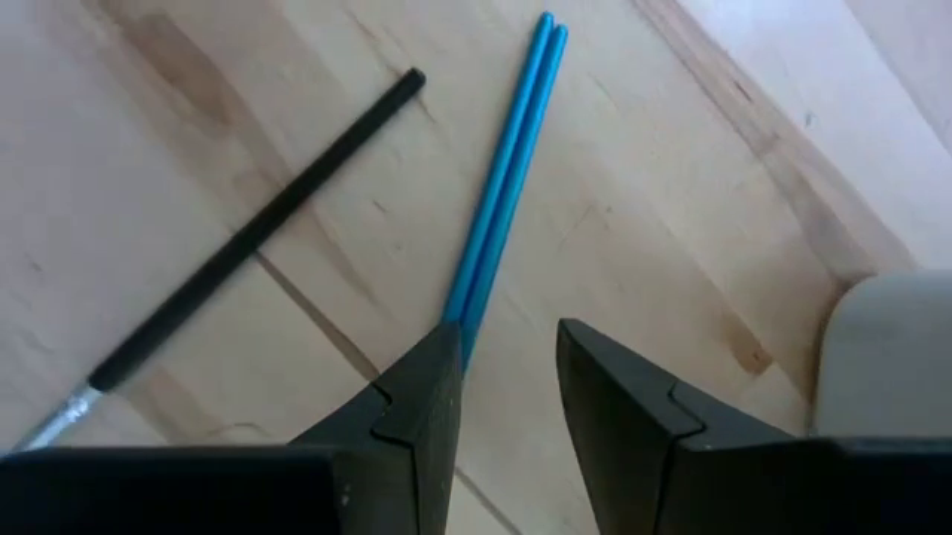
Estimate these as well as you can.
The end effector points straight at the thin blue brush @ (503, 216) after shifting 0.1 inches left and 1.0 inches up.
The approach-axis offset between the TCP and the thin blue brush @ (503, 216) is 1.0 inches.
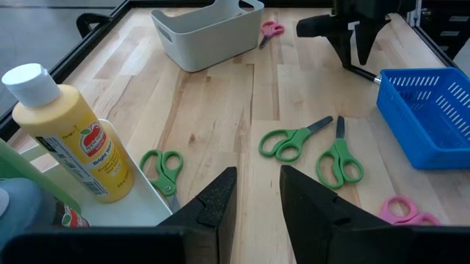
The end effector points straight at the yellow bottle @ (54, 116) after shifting 5.9 inches left and 0.3 inches up.
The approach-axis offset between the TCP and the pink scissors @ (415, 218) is 4.4 inches.
